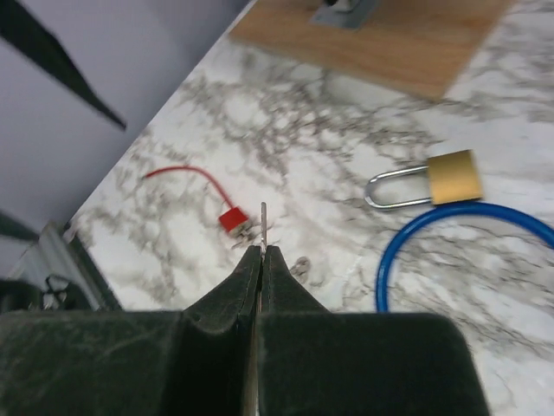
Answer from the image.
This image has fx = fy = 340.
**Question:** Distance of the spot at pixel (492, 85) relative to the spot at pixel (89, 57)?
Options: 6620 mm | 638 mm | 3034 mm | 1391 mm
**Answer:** 638 mm

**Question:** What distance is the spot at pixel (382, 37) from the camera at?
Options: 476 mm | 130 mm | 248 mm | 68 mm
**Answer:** 476 mm

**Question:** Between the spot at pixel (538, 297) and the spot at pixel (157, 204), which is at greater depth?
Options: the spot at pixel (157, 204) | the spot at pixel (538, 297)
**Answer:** the spot at pixel (157, 204)

